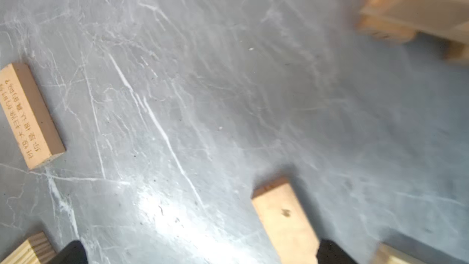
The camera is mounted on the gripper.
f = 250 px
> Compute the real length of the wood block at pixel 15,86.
I'd put the wood block at pixel 15,86 at 0.077 m.
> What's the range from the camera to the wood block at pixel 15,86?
0.194 m or so.
